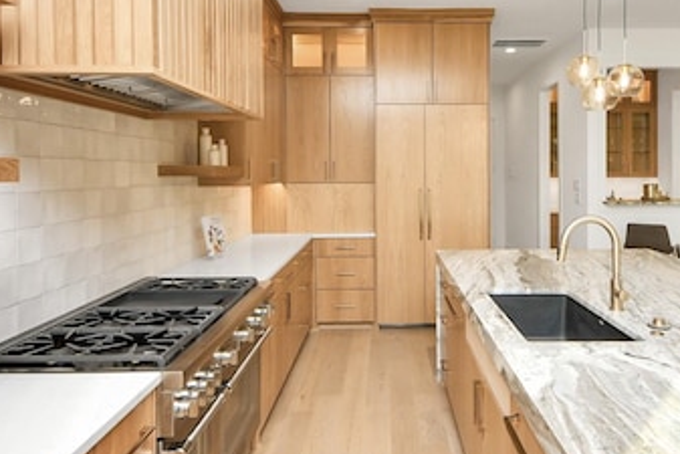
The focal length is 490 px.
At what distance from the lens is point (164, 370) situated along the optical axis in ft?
4.87

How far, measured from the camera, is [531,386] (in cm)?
112

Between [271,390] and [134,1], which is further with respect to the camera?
[271,390]

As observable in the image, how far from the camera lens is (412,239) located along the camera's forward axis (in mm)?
4364

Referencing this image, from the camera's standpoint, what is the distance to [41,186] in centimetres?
182

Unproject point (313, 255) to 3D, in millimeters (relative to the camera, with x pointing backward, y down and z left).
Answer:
(-4465, 221, 196)

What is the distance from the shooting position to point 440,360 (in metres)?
3.12

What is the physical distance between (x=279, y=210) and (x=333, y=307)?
102 cm

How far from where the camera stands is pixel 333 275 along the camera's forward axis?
4504 millimetres

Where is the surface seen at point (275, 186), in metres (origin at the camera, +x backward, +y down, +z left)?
(-4.63, -0.41, 0.57)

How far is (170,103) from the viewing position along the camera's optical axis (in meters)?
2.19

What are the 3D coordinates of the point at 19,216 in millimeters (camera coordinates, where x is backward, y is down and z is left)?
(-1739, -51, 1034)

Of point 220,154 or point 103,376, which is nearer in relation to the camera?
point 103,376

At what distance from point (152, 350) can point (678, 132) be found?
24.5ft

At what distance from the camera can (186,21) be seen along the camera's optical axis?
5.48ft

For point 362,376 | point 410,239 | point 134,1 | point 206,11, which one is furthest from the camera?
point 410,239

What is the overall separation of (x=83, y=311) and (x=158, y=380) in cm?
72

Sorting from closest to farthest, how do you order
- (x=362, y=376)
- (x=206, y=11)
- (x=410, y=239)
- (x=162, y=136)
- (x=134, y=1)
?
1. (x=134, y=1)
2. (x=206, y=11)
3. (x=162, y=136)
4. (x=362, y=376)
5. (x=410, y=239)

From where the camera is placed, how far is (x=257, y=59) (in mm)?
2688

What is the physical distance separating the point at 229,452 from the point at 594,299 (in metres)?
1.57

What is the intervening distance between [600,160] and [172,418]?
468 cm

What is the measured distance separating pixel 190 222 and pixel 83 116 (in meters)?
1.15
